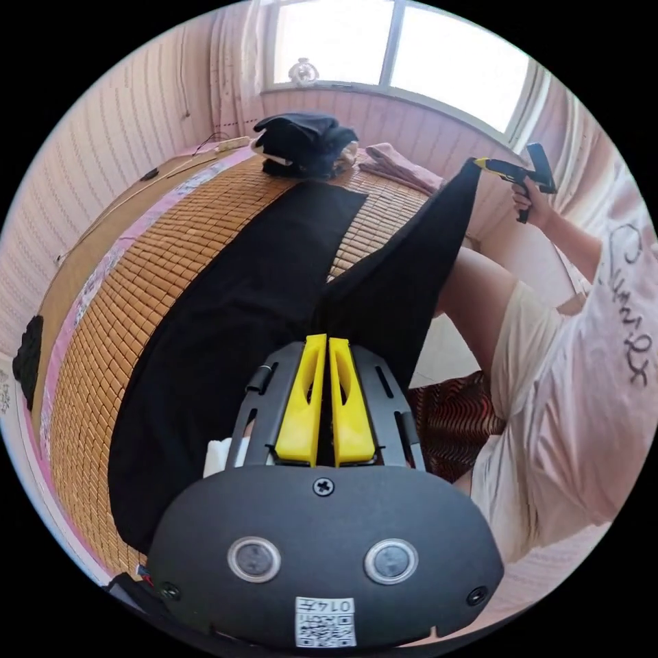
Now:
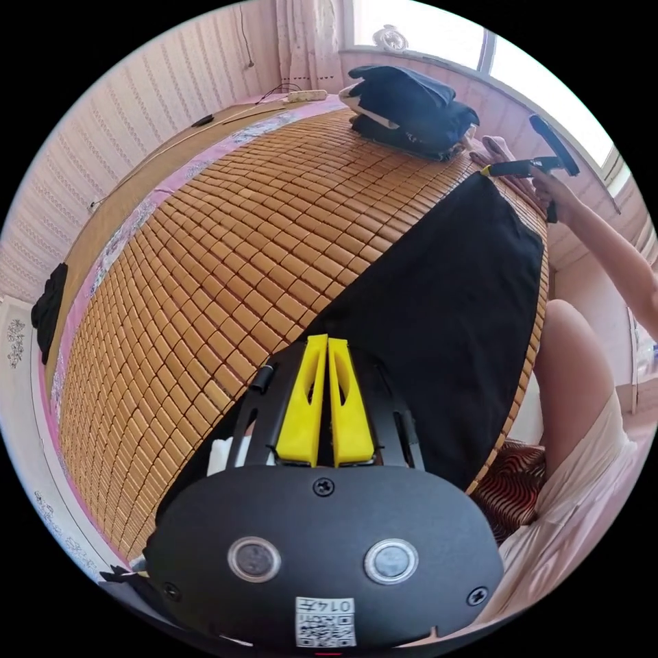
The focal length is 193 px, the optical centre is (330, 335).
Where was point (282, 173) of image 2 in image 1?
[214, 214]
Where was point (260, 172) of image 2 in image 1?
[200, 215]
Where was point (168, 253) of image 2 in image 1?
[142, 279]
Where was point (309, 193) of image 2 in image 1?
[233, 224]
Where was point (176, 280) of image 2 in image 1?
[149, 294]
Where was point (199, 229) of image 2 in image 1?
[162, 260]
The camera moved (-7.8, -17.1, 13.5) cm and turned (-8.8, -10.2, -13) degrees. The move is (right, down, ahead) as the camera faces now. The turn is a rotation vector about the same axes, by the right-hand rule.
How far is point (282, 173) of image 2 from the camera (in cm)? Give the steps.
Same point in image 1: (214, 214)
Lens distortion: too large to triangulate
Depth by eye ≈ 36.3 cm
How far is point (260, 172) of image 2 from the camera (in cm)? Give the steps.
Same point in image 1: (200, 215)
Lens distortion: too large to triangulate
Depth by eye ≈ 37.2 cm
